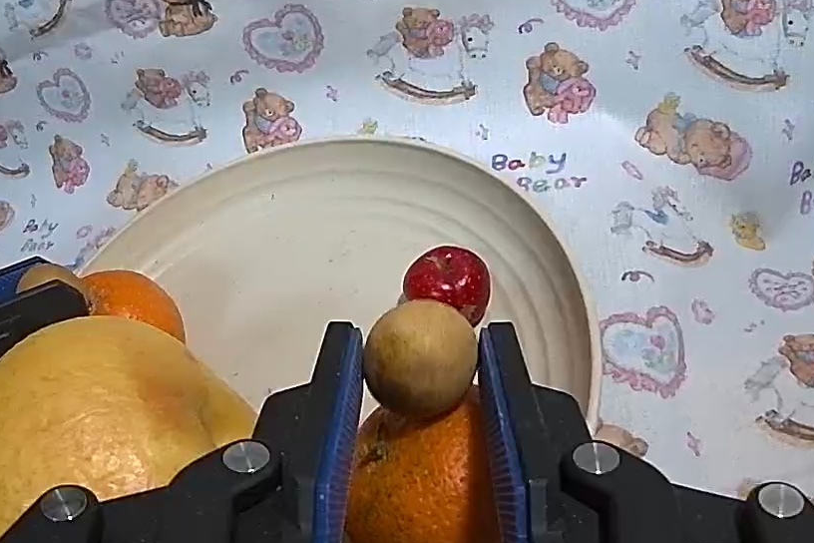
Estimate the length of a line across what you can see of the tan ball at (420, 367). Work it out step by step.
True size ~ 2.4 cm
Endpoints: (420, 299), (420, 420)
Size in the image = 420 - 299 = 121 px
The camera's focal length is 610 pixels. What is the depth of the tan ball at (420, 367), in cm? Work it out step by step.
Distance = focal length * true size / size in the image = 610 * 2.4 / 121 = 12.1 cm
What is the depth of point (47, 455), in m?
0.081
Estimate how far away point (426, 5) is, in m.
0.238
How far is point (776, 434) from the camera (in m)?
0.143
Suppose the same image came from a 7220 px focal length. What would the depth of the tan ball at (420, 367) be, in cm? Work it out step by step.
Distance = focal length * true size / size in the image = 7220 * 2.4 / 121 = 143.2 cm
